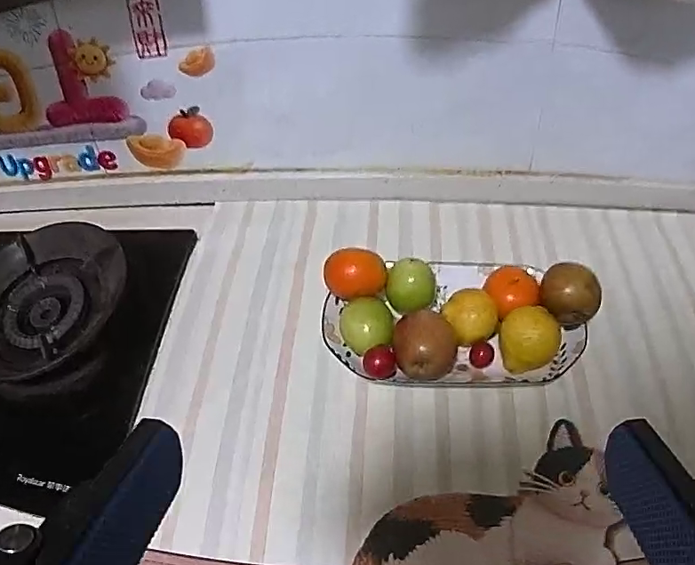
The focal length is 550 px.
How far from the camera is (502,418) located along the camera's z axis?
0.50m

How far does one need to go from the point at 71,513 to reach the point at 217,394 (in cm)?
47.0

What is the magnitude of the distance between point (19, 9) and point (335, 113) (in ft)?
1.44

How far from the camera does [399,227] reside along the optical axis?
691 mm

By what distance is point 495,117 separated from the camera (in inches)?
24.82

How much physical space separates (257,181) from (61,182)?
31.9 centimetres

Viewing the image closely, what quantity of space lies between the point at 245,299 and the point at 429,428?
257mm

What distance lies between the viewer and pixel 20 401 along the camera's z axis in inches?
20.66

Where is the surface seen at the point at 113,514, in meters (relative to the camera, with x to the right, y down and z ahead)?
(-0.043, 0.042, 0.086)

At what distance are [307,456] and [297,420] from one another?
0.04m

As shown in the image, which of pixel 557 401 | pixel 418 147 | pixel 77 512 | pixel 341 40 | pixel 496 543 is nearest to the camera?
pixel 77 512

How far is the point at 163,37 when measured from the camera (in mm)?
572

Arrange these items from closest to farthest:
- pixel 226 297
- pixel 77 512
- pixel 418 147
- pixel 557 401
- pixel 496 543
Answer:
pixel 77 512 → pixel 496 543 → pixel 557 401 → pixel 226 297 → pixel 418 147

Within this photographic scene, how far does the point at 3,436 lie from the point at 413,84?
61.6 cm

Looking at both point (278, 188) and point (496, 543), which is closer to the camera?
point (496, 543)

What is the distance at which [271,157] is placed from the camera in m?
0.70

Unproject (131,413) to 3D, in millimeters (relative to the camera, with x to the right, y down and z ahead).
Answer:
(-223, 134, 520)

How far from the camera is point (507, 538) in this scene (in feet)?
1.38

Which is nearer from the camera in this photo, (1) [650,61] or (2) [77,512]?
(2) [77,512]

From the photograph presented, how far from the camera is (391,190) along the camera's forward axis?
2.335 feet

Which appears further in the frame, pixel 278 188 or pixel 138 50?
pixel 278 188

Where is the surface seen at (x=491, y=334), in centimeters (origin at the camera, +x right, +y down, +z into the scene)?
(14.5, 5.3, 53.4)

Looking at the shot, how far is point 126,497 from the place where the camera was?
9.1 centimetres
